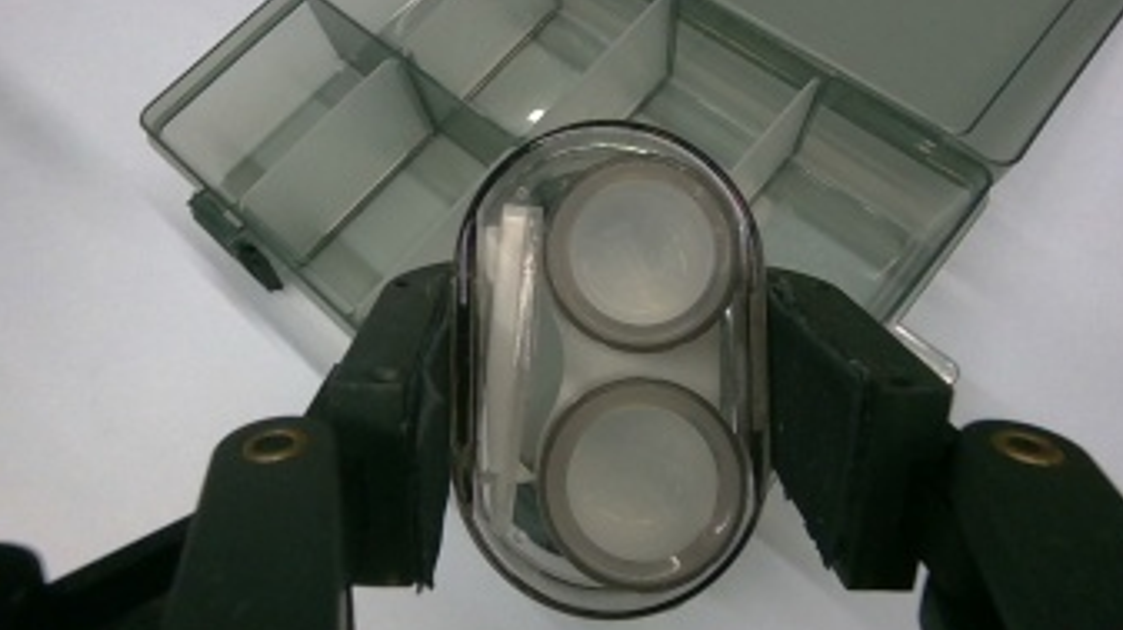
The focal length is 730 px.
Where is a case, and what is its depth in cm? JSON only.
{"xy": [851, 25], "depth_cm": 23.2}
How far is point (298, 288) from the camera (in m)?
0.231
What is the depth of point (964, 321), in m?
0.202
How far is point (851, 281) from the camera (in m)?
0.209
